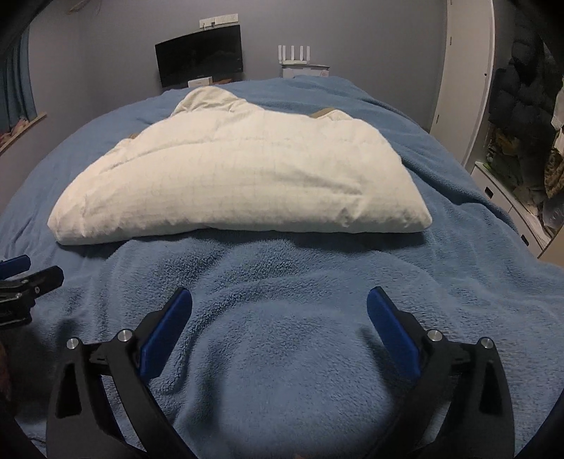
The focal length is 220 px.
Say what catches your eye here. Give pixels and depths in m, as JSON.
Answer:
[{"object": "garment", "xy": [239, 176], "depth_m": 0.196}]

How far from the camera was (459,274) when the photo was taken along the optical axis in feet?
0.617

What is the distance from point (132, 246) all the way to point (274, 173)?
0.545ft

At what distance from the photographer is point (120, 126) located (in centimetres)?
57.6

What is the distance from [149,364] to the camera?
0.060 m

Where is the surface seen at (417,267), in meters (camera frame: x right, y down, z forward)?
(0.133, 0.036, 0.179)

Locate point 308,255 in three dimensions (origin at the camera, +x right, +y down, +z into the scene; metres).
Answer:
(0.026, 0.022, 0.197)

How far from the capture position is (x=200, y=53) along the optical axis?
4.042 ft

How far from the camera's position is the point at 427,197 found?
27.5cm

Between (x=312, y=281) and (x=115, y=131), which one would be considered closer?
(x=312, y=281)

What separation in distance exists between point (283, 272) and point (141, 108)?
39.56 inches

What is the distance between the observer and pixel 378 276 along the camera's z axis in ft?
0.598

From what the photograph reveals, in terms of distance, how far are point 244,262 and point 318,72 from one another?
184.5cm

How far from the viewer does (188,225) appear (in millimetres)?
194

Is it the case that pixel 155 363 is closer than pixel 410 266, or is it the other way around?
pixel 155 363

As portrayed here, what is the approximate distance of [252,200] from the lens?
0.619 ft

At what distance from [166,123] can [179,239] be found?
0.238 meters

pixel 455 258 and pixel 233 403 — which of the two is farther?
pixel 455 258
